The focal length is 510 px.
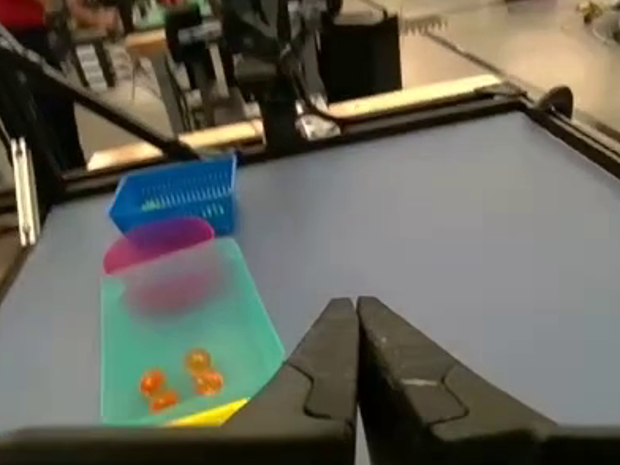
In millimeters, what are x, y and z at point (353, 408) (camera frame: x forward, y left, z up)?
(63, -5, -22)

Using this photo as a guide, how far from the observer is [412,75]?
12.664 feet

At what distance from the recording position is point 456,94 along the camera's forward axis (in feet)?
2.877

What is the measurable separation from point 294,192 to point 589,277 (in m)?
0.366

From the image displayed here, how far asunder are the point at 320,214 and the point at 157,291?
8.81 inches

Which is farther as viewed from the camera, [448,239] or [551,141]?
[551,141]

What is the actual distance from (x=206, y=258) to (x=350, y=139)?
38.2 cm

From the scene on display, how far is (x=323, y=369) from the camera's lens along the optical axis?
72 millimetres

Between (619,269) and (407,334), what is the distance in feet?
1.495

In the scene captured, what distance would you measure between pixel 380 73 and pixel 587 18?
2.572 meters

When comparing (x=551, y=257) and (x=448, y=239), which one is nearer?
(x=551, y=257)

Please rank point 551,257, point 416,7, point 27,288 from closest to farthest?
point 551,257 < point 27,288 < point 416,7

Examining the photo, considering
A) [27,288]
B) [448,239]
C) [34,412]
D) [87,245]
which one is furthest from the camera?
[87,245]

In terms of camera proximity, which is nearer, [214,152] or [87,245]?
[87,245]

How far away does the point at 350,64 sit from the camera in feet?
9.094

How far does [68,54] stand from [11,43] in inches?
59.35

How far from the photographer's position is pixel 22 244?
2.233 feet

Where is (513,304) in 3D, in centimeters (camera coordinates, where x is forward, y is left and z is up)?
(44.4, -17.5, -6.2)

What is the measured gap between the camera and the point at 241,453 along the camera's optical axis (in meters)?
0.035

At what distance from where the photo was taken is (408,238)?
1.816 feet

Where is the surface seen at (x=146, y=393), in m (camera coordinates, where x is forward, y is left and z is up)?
(0.412, 0.133, -0.131)

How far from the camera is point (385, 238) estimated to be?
561 mm

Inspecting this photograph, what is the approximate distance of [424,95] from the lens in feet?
2.981
